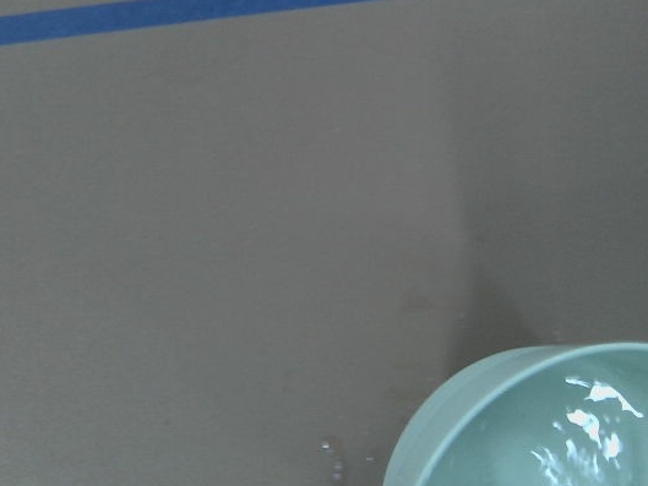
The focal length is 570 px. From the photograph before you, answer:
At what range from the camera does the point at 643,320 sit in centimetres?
20.9

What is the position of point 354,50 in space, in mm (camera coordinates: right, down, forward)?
(11, -69, 206)

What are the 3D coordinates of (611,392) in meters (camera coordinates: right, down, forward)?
(0.098, 0.051, 0.189)

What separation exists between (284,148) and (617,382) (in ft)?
0.464

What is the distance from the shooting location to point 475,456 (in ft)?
0.638

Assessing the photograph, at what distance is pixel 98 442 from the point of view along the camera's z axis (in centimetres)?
21.3

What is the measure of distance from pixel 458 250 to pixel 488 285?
0.057ft

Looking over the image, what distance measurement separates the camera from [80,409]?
213mm

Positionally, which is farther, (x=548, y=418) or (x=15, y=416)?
(x=15, y=416)

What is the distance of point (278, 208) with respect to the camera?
20.9 centimetres

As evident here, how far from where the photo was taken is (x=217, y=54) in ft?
0.678

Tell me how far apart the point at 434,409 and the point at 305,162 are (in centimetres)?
9.9

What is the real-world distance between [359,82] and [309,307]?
0.277 ft

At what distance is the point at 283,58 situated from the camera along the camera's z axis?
0.678ft

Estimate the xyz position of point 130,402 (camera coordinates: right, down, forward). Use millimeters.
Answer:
(-72, 59, 213)

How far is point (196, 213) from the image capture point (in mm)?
209

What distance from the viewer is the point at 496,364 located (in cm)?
19.6

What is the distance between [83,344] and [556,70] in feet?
0.657

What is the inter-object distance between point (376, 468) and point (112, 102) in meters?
0.166
